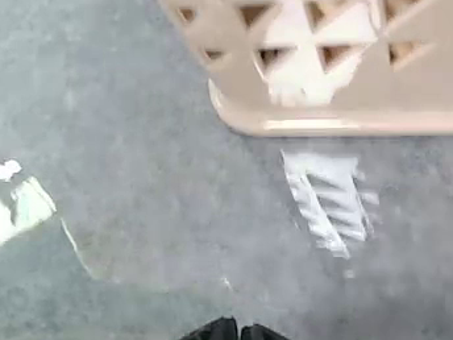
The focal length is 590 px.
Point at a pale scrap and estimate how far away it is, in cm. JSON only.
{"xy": [328, 199], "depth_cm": 16.9}
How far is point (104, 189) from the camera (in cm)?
18.8
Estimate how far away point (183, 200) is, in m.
0.18
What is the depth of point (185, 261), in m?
0.17
